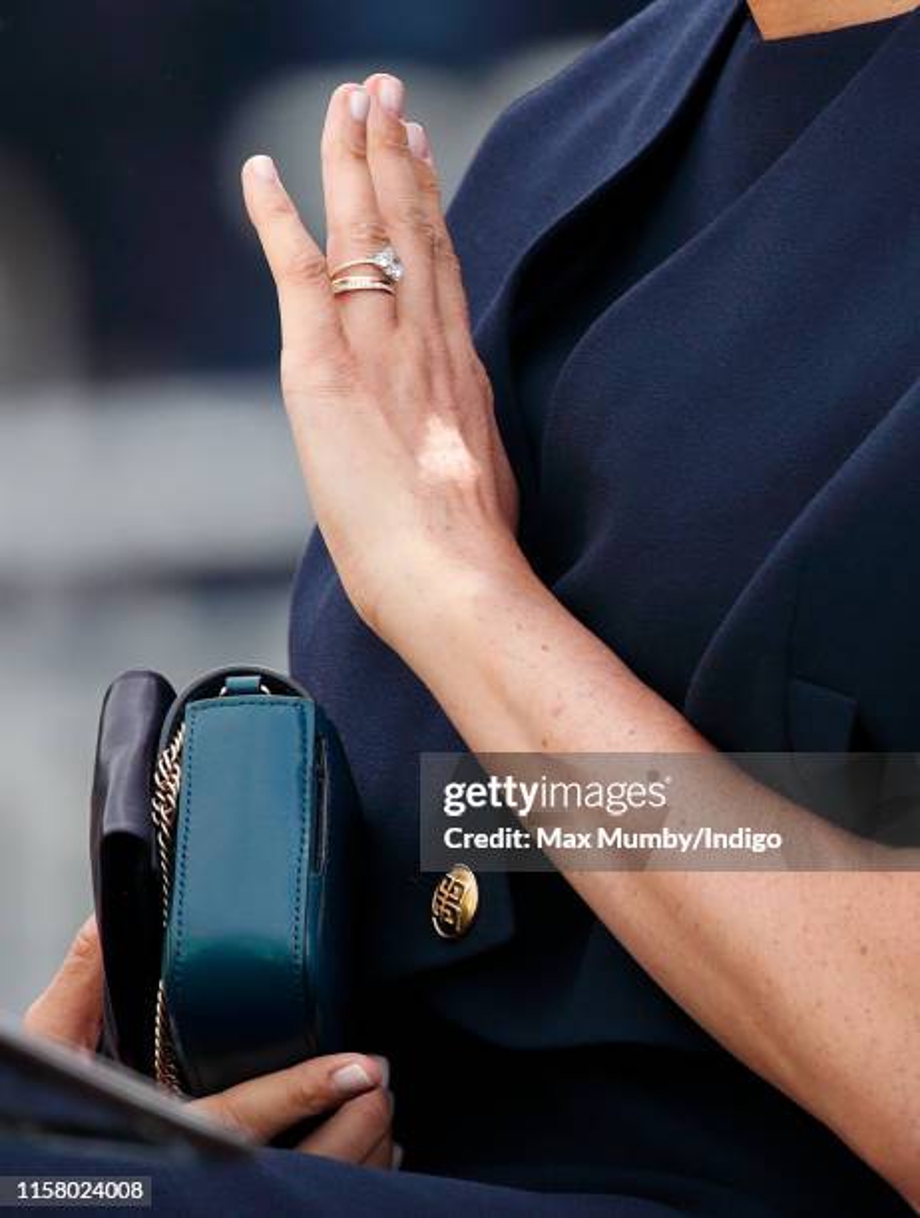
**In the real world, how long is the diamond ring at (x=377, y=261) in cm? Tell me briefly.**
Maybe 2.4 cm.

